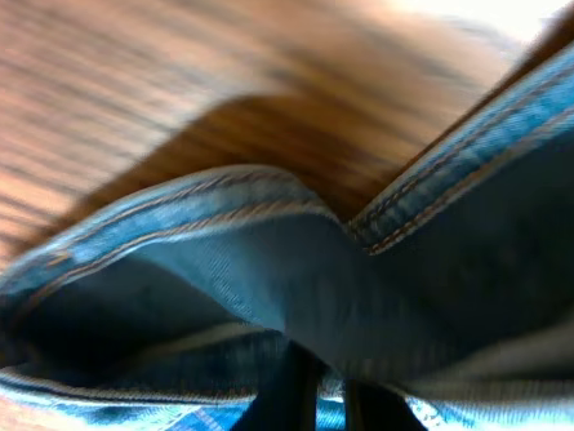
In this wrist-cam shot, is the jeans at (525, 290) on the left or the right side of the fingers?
right
